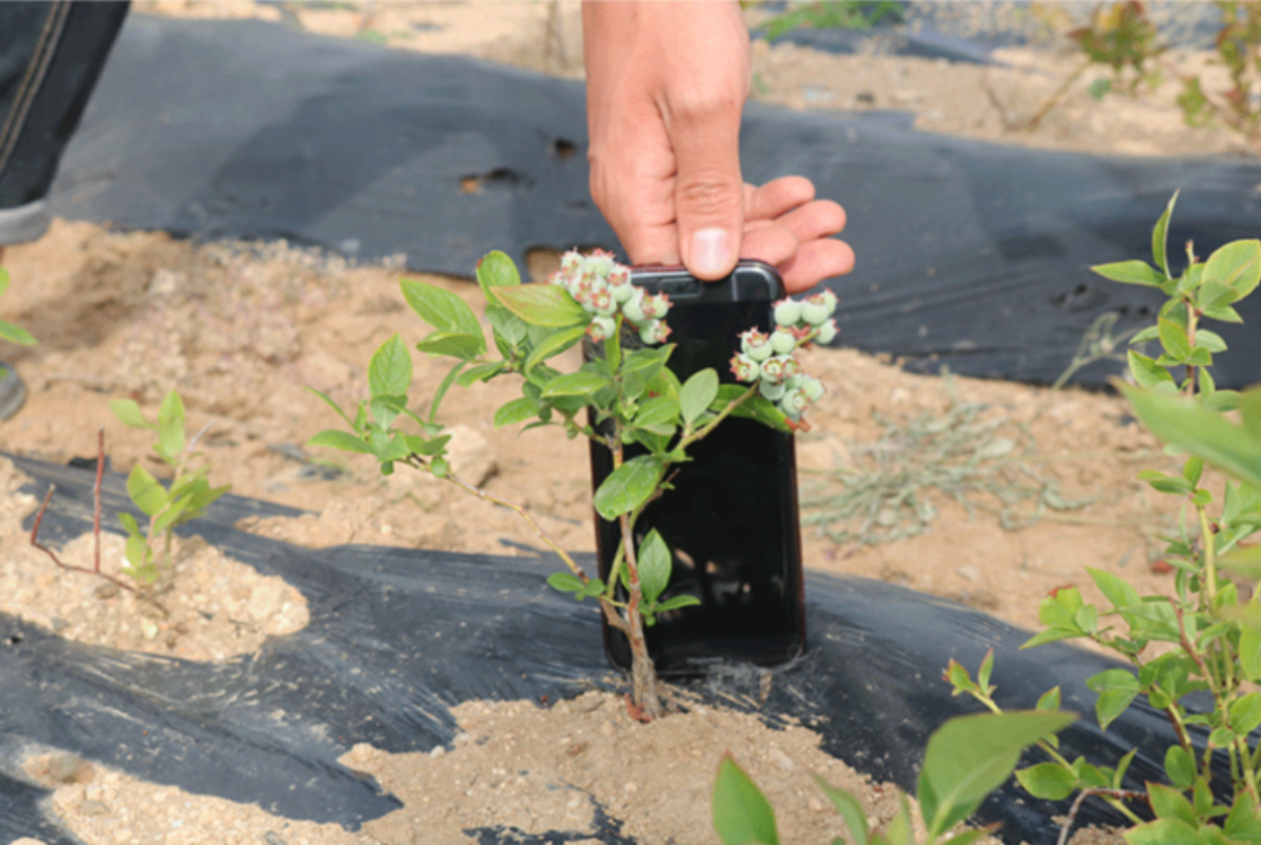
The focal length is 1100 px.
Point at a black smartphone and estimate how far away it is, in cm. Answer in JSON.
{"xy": [721, 498], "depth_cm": 45.5}
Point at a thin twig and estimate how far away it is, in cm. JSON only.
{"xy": [98, 498], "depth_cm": 47.7}
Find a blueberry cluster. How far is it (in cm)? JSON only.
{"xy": [781, 350], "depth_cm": 34.0}
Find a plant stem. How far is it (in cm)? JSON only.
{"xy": [636, 632], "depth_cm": 41.1}
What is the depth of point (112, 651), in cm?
47.9
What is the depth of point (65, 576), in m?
0.517
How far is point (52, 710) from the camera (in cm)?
44.8
